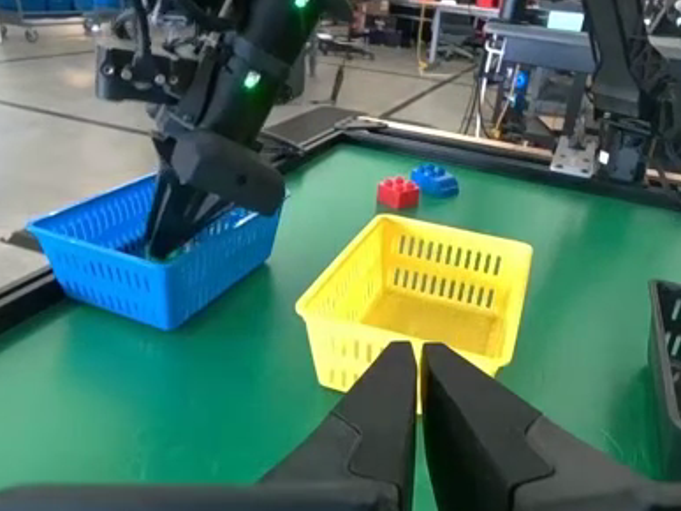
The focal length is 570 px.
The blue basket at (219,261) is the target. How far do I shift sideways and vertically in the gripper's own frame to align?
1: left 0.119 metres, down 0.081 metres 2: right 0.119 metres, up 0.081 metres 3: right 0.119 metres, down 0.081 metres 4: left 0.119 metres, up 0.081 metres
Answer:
1
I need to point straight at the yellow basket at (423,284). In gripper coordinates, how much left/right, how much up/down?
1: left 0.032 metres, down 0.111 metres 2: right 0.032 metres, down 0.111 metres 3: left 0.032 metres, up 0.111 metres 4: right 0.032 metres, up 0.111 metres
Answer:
2
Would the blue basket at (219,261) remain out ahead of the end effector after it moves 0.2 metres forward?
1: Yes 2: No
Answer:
1
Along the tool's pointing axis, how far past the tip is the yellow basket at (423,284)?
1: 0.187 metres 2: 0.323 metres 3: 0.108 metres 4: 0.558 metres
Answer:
2
